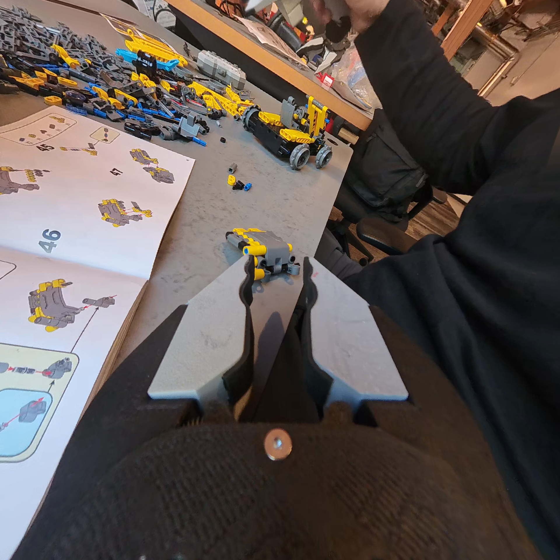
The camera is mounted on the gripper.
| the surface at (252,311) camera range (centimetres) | 16.5 |
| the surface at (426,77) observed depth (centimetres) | 36.8 |
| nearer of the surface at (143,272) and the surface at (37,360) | surface at (37,360) |
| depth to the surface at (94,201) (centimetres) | 15.0 |
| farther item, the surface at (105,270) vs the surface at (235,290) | surface at (105,270) |
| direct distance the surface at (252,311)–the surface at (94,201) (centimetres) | 12.4 |
